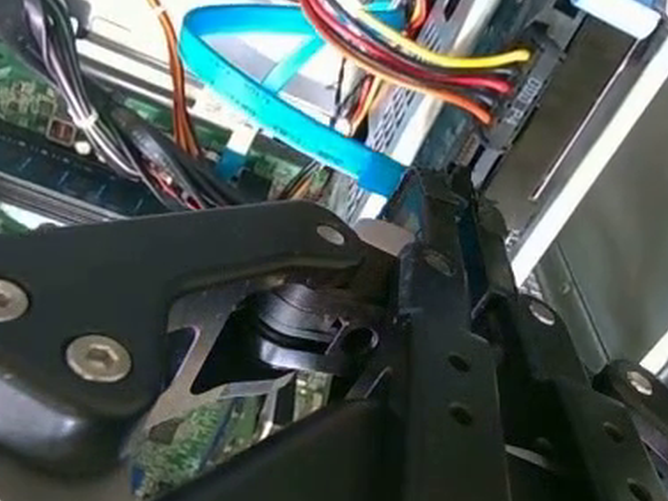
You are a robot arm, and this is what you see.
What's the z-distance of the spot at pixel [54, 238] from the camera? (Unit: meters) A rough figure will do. 0.08 meters from the camera.
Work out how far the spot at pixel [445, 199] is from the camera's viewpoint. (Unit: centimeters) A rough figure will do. 14 centimeters from the camera.
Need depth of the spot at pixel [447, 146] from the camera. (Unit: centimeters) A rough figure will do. That's 16 centimeters.
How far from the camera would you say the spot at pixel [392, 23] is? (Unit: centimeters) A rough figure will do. The depth is 20 centimeters.
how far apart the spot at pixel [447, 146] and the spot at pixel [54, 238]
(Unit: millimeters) Roughly 101 millimeters.
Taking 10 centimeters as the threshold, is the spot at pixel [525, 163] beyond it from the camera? Yes
